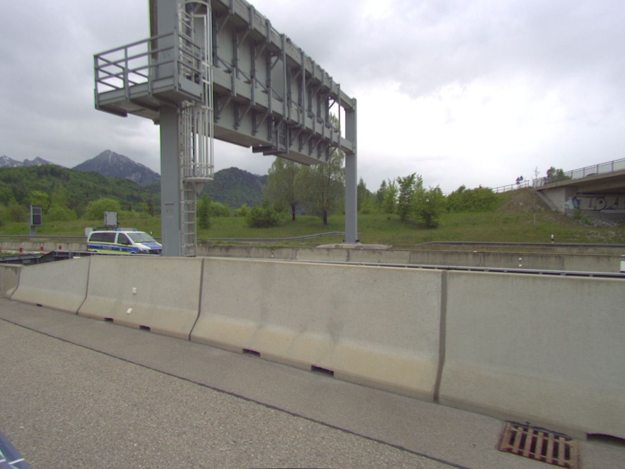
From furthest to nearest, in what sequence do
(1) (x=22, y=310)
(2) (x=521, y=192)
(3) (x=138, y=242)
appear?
(2) (x=521, y=192) → (3) (x=138, y=242) → (1) (x=22, y=310)

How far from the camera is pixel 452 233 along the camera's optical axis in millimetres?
43006

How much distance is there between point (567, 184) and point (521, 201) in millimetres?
6322

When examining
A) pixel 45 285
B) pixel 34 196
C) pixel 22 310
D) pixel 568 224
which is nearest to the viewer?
pixel 22 310

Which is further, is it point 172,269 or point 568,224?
point 568,224

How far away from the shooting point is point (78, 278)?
7.81 metres

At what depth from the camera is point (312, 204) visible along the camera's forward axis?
5465 centimetres

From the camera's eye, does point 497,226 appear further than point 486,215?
No

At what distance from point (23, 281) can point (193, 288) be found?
21.4 ft

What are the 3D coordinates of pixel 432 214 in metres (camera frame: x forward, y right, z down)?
(50.23, 15.10, -2.47)

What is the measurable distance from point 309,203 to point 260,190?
1125 centimetres

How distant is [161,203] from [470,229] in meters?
40.1

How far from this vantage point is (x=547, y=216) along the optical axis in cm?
5271

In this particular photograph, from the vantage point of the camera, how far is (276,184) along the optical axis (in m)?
56.8

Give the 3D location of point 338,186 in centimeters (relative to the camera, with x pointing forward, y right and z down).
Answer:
(5466, 362, -652)

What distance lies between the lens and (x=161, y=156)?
10148mm

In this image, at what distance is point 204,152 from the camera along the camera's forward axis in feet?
33.6

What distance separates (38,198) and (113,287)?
82.1m

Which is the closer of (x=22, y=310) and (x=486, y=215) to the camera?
(x=22, y=310)

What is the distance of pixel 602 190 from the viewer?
52760 millimetres

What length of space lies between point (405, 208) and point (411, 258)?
32.4m

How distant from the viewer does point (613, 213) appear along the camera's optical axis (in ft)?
169

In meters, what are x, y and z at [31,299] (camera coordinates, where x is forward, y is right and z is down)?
(8.64, -6.45, 1.46)
